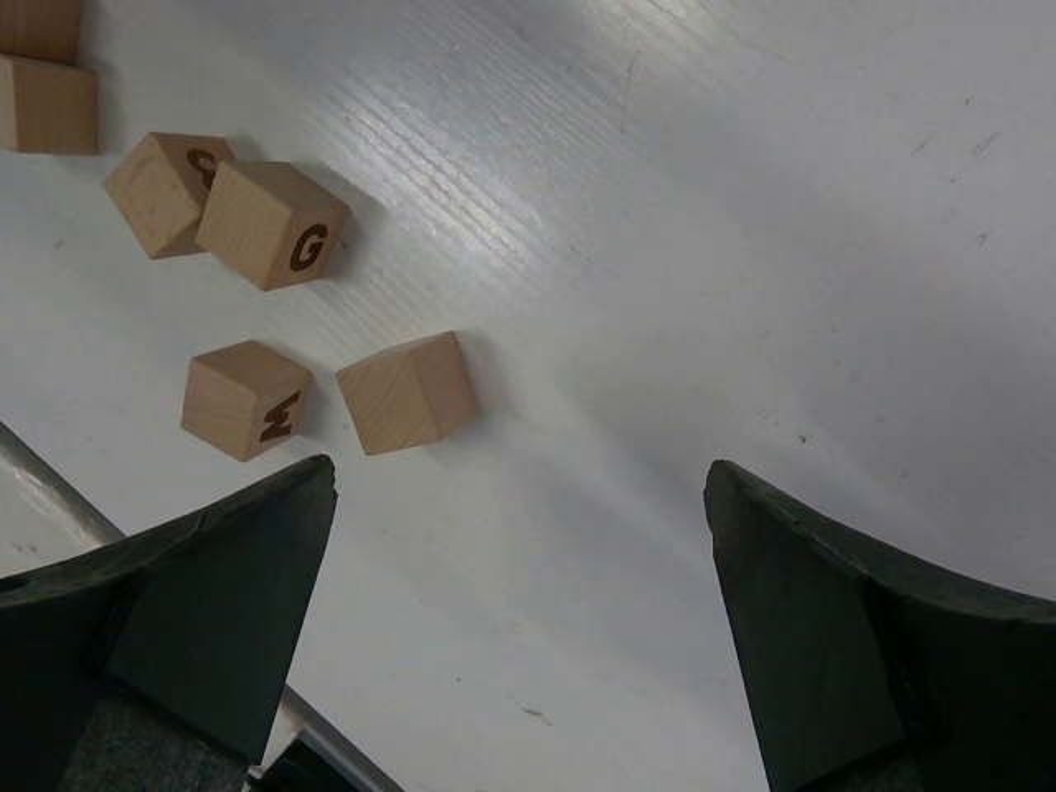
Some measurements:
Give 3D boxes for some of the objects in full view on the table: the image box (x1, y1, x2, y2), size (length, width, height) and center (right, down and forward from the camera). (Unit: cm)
1. wooden letter cube: [198, 162, 350, 290], [3.2, 3.1, 2.9], [-8.0, -5.7, 21.2] cm
2. wooden letter cube: [337, 332, 478, 455], [3.1, 3.1, 2.9], [-3.7, -0.2, 21.5] cm

